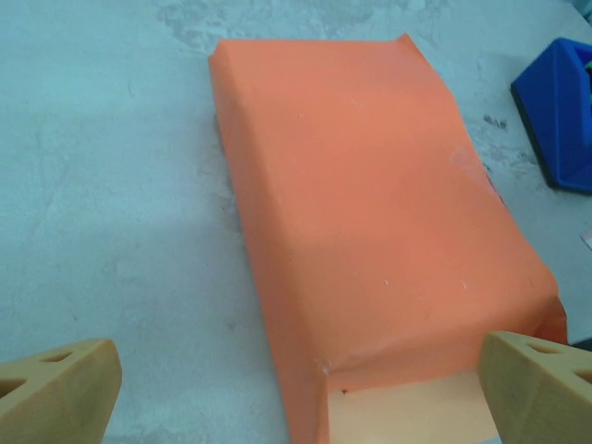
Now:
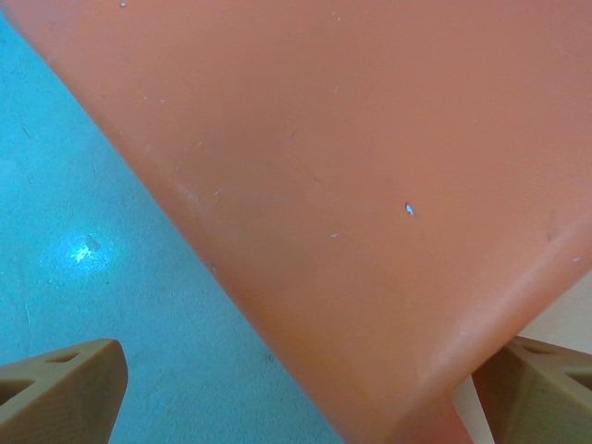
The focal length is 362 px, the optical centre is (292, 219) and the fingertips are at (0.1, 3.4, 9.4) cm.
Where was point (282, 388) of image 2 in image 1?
[230, 348]
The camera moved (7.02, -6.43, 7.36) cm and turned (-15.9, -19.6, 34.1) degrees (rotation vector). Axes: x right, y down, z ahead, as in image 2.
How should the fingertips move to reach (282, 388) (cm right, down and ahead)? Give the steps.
In image 1: (230, 348)
Lens distortion: small
Without the rotation = (230, 348) rotated by (15.9, 19.6, -34.1) degrees = (401, 225)
Parallax in y = 225 - 388 = -163 px
Pixels from centre = 225 - 219 = 6 px
Depth = (focal length * move down - pixels from centre * move ahead) / parallax = (362 * (-6.43) - 6 * 7.36) / (-163) = (-2327.66 - 44.16) / (-163) = -2371.82 / (-163) = 14.6 cm
Right of the camera = (x - centre x) * depth / focal length = (282 - 292) * 14.6 / 362 = -0.4 cm
Down from the camera = (y - centre y) * depth / focal length = (388 - 219) * 14.6 / 362 = 6.8 cm
From the fingertips = (right, down, depth) - fingertips = (-0.4, 6.8, 14.6) - (0.1, 3.4, 9.4) = (-0.5, 3.4, 5.2) cm
Would closing now pinch that exact spot? no
